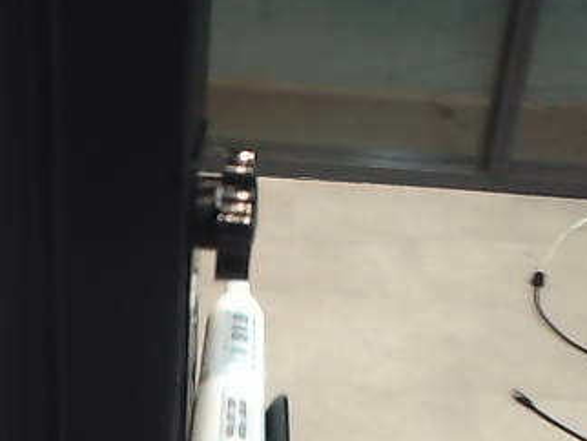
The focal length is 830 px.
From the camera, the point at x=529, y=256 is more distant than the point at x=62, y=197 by 6.3 ft.
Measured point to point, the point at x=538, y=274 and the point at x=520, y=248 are 0.4 ft apart.
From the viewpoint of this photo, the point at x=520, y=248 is 6.8 ft away.
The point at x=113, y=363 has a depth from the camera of 0.5 ft.
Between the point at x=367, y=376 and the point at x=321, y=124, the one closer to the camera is the point at x=367, y=376.
